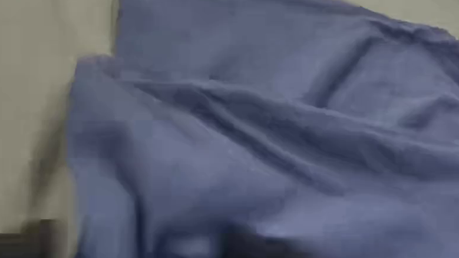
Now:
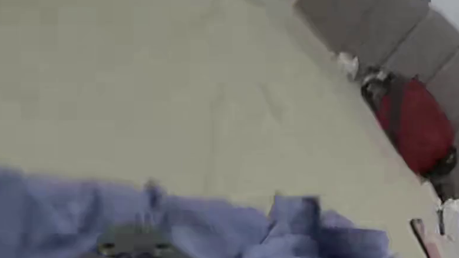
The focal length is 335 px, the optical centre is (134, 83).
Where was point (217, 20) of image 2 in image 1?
out of view
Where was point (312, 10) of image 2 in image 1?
out of view
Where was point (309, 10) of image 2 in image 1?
out of view
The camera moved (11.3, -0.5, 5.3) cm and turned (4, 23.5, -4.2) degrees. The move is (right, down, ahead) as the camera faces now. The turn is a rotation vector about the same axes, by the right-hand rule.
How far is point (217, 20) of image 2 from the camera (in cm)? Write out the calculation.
Match in image 1: out of view, so can't triangulate
Depth by eye ≈ 60.9 cm
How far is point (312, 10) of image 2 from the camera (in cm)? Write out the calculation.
Match in image 1: out of view, so can't triangulate
Depth by eye ≈ 115.8 cm
